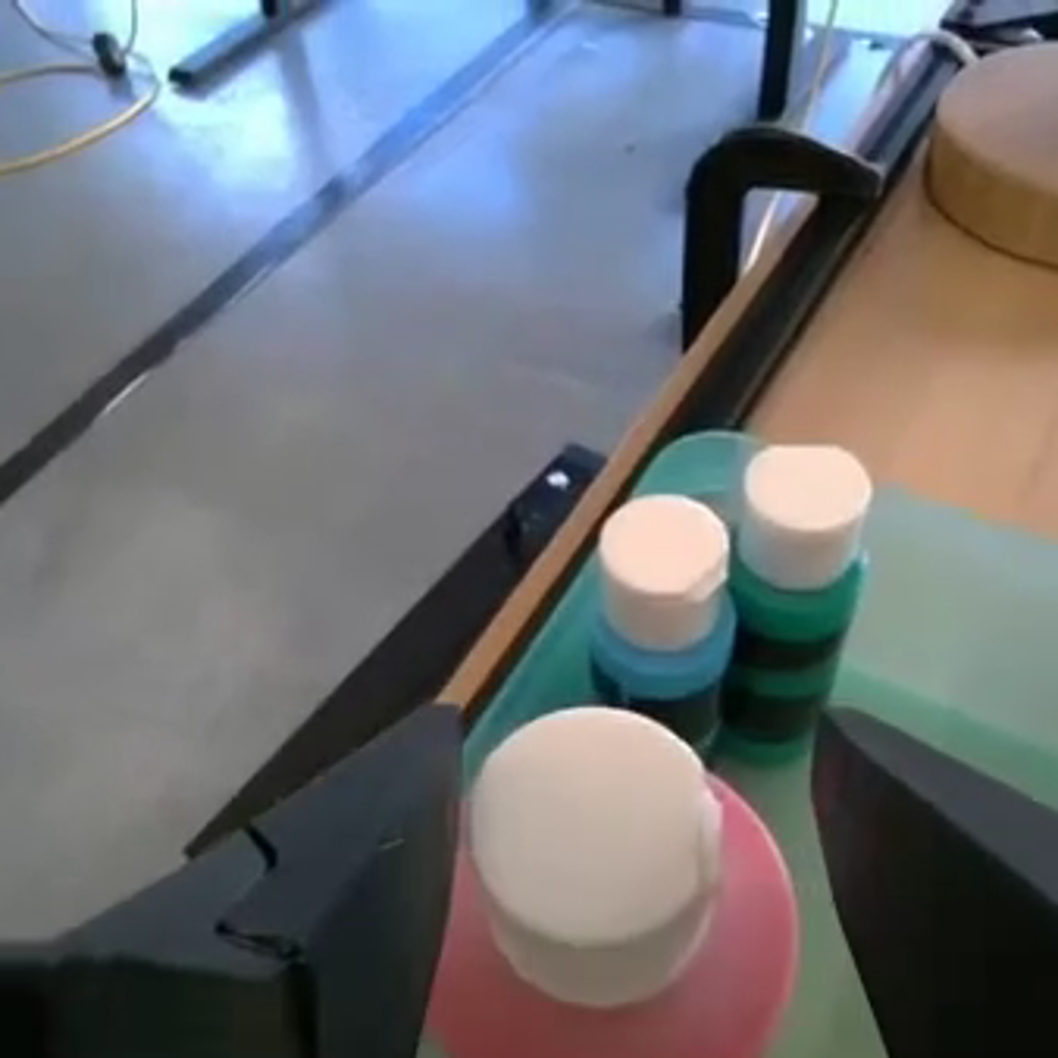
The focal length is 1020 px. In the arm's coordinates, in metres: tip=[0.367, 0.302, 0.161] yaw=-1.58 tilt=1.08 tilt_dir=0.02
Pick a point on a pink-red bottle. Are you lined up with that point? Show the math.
Pink-red bottle: at (608, 937)
Spot straight below the gripper: (635, 752)
Offset right in the image ≈ -0.004 m
Offset up in the image ≈ -0.019 m
Image right, in the arm's axes = (cos(yaw), sin(yaw)) = (cos(-1.58), sin(-1.58)) = (-0.009, -1.000)
Image up, in the arm's axes = (-sin(yaw), cos(yaw)) = (1.000, -0.009)
Move = offset right × image right + offset up × image up = -0.004 × (-0.009, -1.000) + (-0.019) × (1.000, -0.009) = (-0.019, 0.004) m
Goal = tip + move = (0.367, 0.302) + (-0.019, 0.004) = (0.348, 0.306) m
Length of the move = √((-0.019)² + 0.004²) = 0.019 m
Lined up (within 0.02 m)? 0.019 < 0.02, so yes
